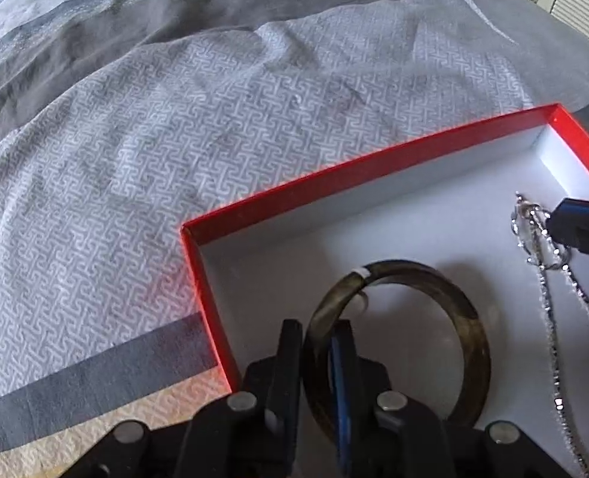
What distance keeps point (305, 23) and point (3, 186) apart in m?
0.239

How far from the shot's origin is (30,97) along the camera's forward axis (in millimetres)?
215

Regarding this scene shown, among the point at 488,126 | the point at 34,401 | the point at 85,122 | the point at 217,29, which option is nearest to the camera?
the point at 34,401

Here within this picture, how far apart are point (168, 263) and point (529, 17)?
0.417 metres

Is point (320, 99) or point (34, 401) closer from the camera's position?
point (34, 401)

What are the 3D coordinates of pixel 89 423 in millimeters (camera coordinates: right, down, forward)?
(-82, 73, 116)

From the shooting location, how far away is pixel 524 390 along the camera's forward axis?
0.124 meters

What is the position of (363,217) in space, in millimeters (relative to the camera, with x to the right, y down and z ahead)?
(30, -9, 159)

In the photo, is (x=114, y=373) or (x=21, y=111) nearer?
(x=114, y=373)

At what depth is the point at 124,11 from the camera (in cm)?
27.6

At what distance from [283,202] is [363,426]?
0.084 metres

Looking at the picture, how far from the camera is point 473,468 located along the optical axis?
59 mm

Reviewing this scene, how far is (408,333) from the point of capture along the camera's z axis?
138 millimetres

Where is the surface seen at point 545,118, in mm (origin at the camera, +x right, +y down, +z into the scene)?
(137, -66, 160)

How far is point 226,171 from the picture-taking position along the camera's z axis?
173mm

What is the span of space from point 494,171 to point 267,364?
0.499ft

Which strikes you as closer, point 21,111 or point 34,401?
point 34,401

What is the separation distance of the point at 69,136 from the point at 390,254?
0.194m

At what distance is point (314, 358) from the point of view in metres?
0.118

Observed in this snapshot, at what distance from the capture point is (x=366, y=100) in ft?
0.640

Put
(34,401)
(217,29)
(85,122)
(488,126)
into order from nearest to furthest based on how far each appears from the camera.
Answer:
(34,401)
(488,126)
(85,122)
(217,29)

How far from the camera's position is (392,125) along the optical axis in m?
0.187
